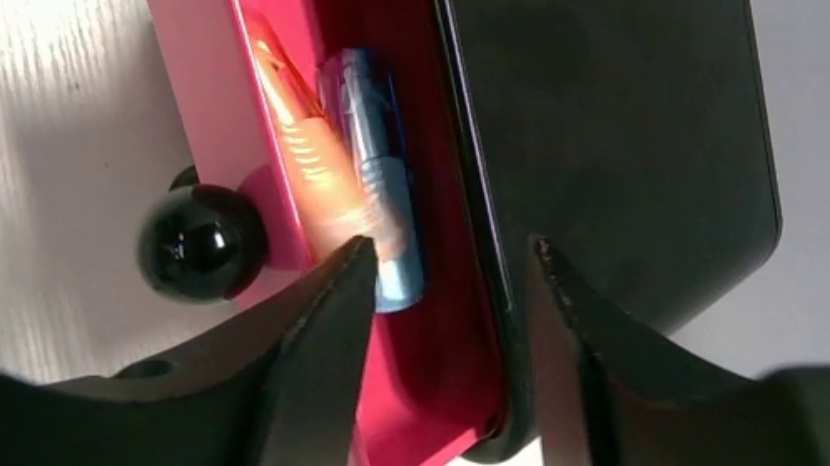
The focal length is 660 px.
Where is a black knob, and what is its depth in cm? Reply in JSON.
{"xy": [202, 243], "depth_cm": 15.3}
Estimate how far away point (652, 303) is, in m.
0.235
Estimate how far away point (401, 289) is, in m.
0.208
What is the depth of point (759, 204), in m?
0.292
